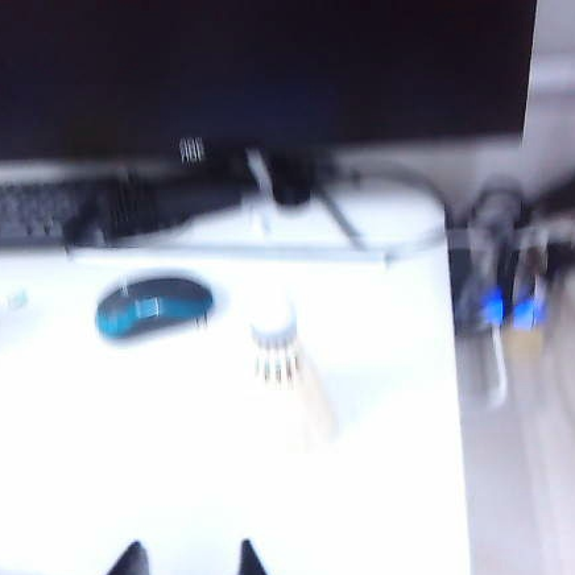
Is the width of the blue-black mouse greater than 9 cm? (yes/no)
No

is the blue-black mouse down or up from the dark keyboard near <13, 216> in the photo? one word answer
down

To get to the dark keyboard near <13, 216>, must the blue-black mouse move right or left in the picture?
left

